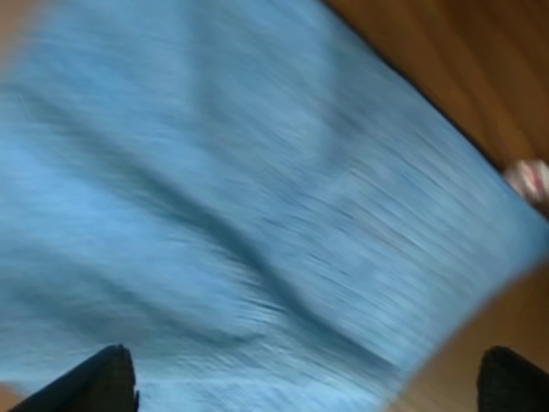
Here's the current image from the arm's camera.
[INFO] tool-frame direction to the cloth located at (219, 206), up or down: down
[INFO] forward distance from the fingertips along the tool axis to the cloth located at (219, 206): 16.0 centimetres
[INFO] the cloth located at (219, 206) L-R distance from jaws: 4.3 centimetres to the left
